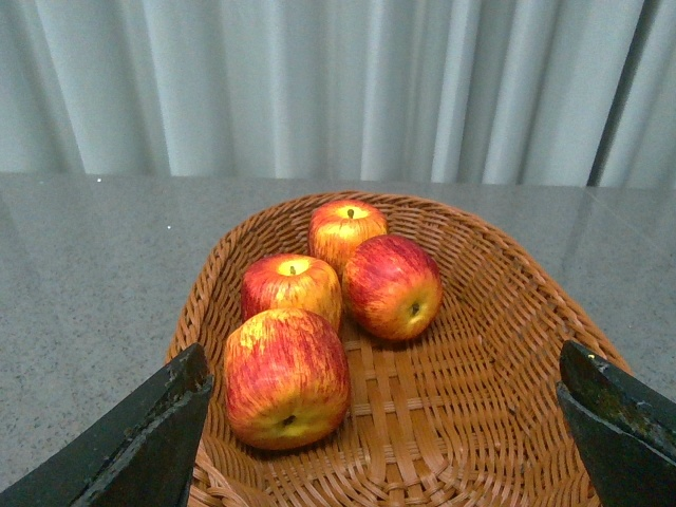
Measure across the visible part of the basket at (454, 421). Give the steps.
True size: about 23.9 cm
Edges: (168, 349), (615, 349)
Size in pixels = 615 - 168 = 447 px
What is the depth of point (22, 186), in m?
0.618
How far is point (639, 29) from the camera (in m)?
0.562
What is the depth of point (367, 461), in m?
0.229
